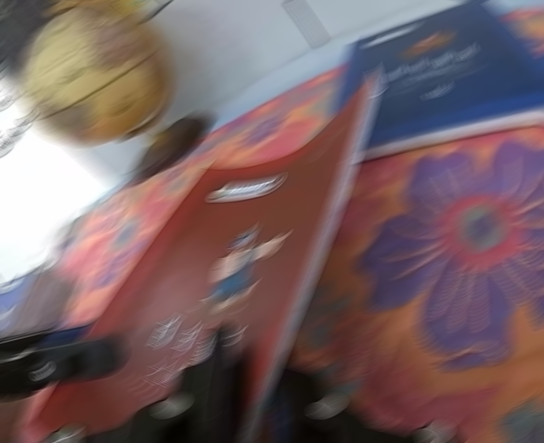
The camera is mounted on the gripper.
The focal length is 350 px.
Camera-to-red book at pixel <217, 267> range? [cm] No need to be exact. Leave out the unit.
18
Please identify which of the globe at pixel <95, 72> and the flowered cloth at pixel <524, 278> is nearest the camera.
flowered cloth
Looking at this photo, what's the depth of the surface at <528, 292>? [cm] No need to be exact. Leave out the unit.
10
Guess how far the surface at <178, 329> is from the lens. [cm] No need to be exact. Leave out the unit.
17
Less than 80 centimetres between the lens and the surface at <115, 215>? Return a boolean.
True
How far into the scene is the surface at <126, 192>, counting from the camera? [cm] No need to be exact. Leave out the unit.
43
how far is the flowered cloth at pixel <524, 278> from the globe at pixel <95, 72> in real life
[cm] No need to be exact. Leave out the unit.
40
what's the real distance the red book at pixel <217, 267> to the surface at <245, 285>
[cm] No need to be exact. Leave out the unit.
3
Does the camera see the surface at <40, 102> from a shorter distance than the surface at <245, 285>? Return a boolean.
False
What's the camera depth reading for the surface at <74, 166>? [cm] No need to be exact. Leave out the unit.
180
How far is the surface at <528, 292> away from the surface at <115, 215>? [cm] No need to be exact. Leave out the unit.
42
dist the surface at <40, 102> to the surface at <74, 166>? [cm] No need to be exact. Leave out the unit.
173
